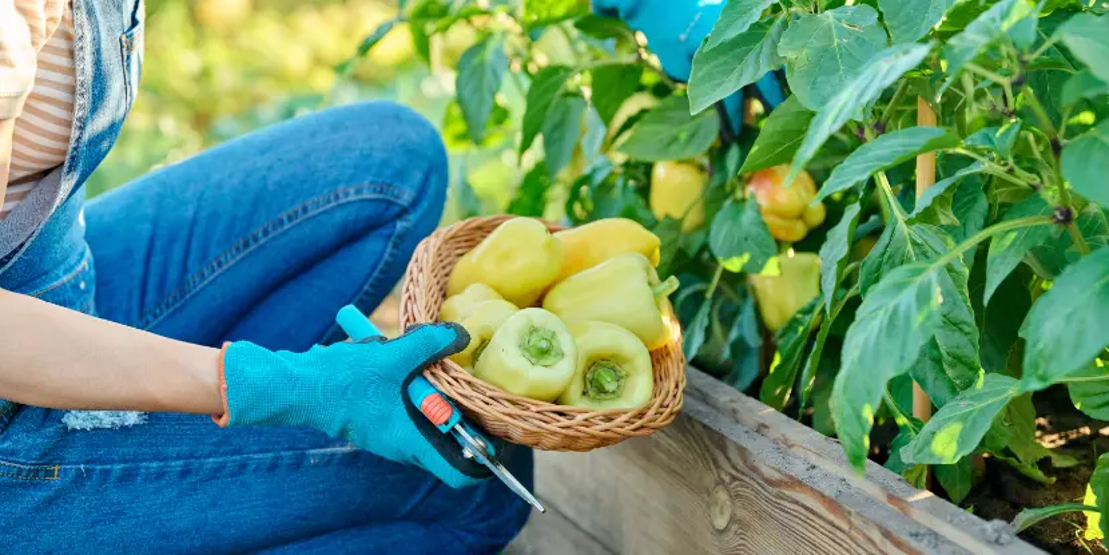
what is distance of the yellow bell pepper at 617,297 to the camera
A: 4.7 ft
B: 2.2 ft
A
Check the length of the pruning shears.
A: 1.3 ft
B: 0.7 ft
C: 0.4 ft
B
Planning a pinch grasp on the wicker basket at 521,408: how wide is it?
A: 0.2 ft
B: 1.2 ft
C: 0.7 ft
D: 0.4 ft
C
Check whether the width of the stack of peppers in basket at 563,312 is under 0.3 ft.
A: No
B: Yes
A
